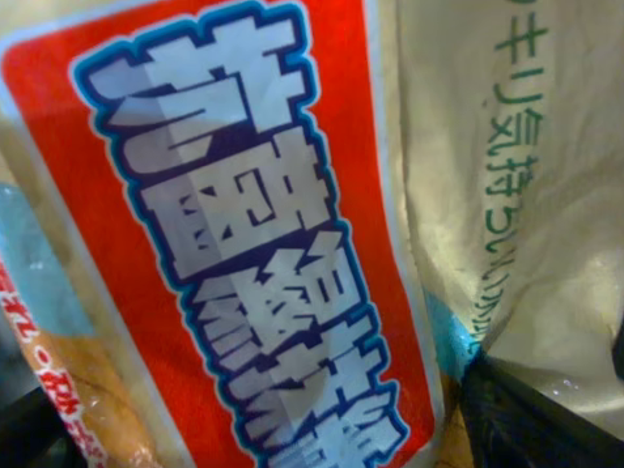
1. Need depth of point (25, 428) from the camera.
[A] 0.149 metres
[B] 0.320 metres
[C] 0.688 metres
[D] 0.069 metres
D
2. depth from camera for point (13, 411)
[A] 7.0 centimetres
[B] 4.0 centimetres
A
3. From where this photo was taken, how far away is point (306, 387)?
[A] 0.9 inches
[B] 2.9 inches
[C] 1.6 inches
B
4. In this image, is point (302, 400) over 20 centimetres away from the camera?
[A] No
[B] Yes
A
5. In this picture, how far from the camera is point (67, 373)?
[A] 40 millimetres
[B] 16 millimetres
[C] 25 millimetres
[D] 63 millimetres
D
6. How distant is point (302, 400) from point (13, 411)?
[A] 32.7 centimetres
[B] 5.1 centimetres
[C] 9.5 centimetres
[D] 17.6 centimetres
B
